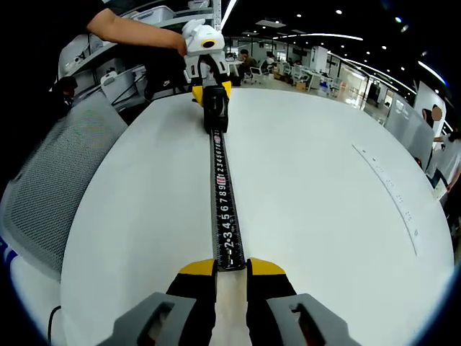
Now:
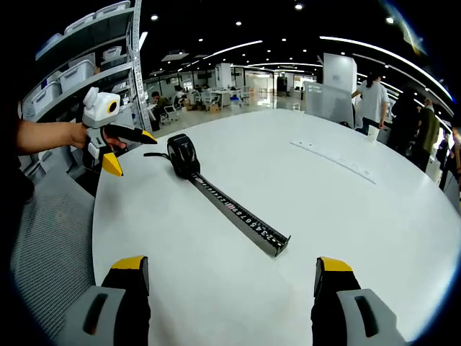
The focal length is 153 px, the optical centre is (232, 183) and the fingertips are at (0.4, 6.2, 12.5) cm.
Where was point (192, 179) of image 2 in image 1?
[211, 136]
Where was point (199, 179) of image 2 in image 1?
[218, 137]
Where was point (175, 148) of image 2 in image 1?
[206, 97]
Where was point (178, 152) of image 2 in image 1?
[206, 102]
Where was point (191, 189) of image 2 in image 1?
[205, 145]
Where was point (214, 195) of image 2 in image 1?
[216, 161]
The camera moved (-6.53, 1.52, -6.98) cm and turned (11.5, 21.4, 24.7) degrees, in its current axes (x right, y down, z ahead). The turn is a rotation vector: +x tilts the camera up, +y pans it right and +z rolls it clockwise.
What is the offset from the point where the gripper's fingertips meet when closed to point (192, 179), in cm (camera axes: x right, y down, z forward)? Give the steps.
In image 1: (211, 136)
Lens distortion: small
Corrected for the turn = (211, 136) rotated by (-11.5, -21.4, -24.7) degrees = (136, 191)
Disparity in x = 136 - 192 = -56 px
Pixels from centre = 136 - 232 = -96 px
Depth = (focal length × move right - pixels from centre × move ahead) / disparity = (153 × (-6.53) - (-96) × (-6.98)) / (-56) = (-999.09 - 670.08) / (-56) = -1669.17 / (-56) = 29.8 cm
Right of the camera = (x - centre x) × depth / focal length = (192 - 232) × 29.8 / 153 = -7.8 cm
Down from the camera = (y - centre y) × depth / focal length = (179 - 183) × 29.8 / 153 = -0.8 cm
From the fingertips = (right, down, depth) - fingertips = (-7.8, -0.8, 29.8) - (0.4, 6.2, 12.5) = (-8.2, -7.0, 17.3) cm
Between the fingers? no
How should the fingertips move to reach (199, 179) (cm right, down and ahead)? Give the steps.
In image 1: (218, 137)
Lens distortion: small
Corrected for the turn = (218, 137) rotated by (-11.5, -21.4, -24.7) degrees = (145, 189)
Disparity in x = 145 - 199 = -54 px
Pixels from centre = 145 - 232 = -87 px
Depth = (focal length × move right - pixels from centre × move ahead) / disparity = (153 × (-6.53) - (-87) × (-6.98)) / (-54) = (-999.09 - 607.26) / (-54) = -1606.35 / (-54) = 29.7 cm
Right of the camera ≈ -6.6 cm
Down from the camera ≈ -0.9 cm
From the fingertips = (right, down, depth) - fingertips = (-6.6, -0.9, 29.7) - (0.4, 6.2, 12.5) = (-7.0, -7.1, 17.2) cm
Between the fingers? no
